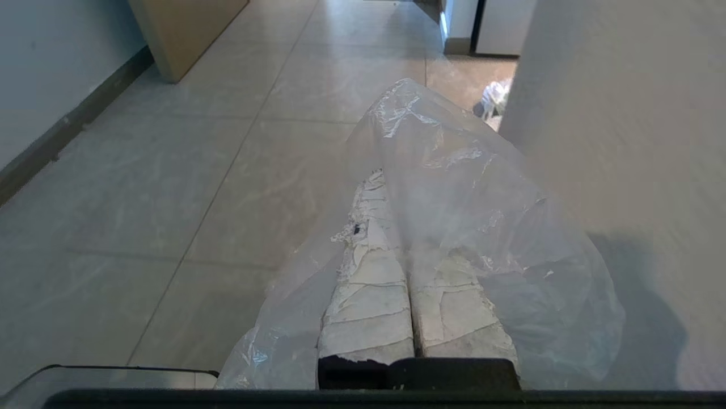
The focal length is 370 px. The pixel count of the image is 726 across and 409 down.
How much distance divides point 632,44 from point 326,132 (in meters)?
1.066

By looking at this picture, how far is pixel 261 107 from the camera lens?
1365mm

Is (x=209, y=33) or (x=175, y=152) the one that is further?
(x=209, y=33)

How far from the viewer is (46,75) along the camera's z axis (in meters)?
1.150

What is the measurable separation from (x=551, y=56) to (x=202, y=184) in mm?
986

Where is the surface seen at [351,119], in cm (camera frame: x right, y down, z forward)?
(-4.4, -30.4, 129.4)

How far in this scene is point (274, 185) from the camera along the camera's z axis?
3.552 feet

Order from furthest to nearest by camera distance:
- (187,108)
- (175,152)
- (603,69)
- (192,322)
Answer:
(187,108) > (175,152) > (192,322) > (603,69)

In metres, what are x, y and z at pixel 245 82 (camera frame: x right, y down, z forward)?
(-0.481, -0.501, 1.491)

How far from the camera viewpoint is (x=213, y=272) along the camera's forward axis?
34.73 inches

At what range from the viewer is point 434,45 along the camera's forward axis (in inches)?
66.85

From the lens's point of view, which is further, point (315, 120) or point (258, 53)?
point (258, 53)

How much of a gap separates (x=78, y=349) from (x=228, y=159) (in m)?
0.627

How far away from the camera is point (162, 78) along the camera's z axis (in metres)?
1.530

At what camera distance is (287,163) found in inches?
45.29

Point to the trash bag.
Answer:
(488, 228)

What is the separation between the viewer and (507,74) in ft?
4.895

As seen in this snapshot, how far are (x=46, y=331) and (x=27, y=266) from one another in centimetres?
22.2
